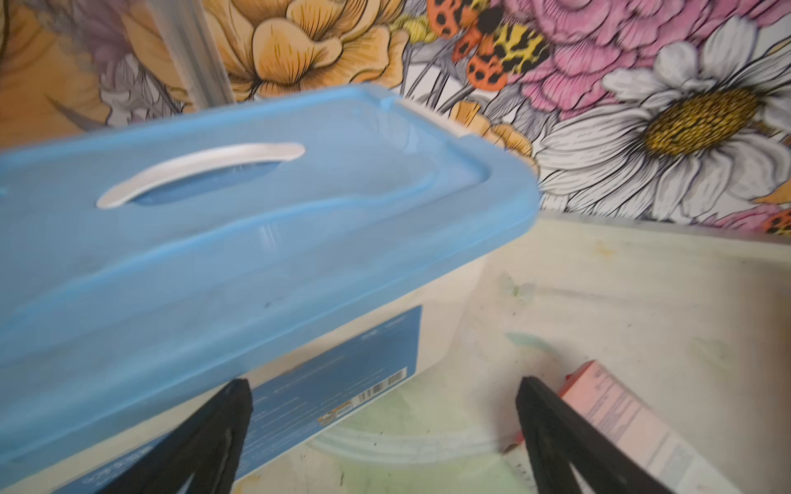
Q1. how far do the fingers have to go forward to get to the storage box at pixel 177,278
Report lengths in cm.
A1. 4.4 cm

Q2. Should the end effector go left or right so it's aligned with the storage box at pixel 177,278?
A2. left

